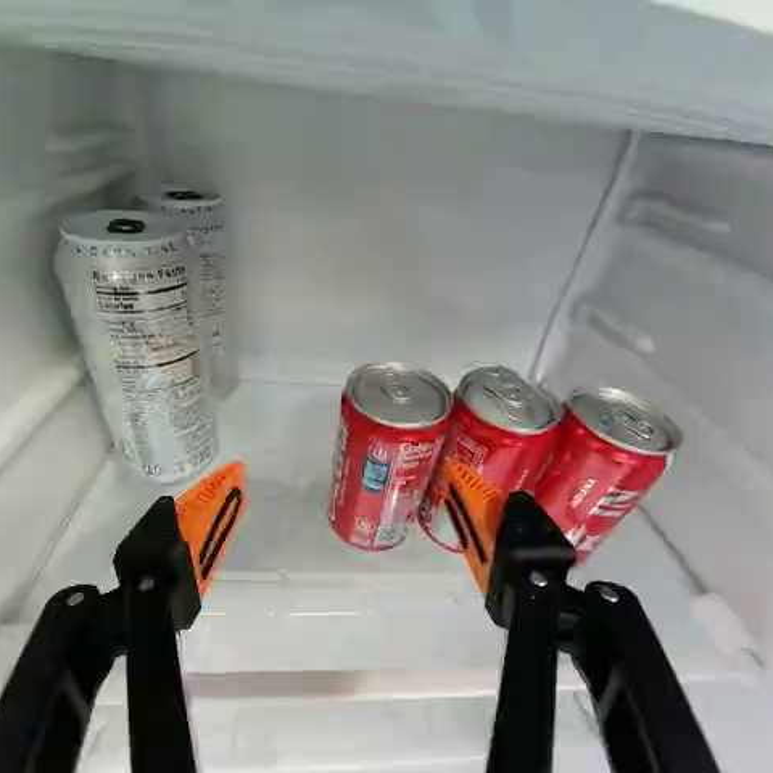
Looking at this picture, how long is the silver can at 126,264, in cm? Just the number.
16.2

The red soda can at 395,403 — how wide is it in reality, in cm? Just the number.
5.2

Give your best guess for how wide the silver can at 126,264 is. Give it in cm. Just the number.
5.8

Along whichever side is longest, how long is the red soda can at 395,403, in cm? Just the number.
11.0

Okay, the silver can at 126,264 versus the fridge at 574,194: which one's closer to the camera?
silver can

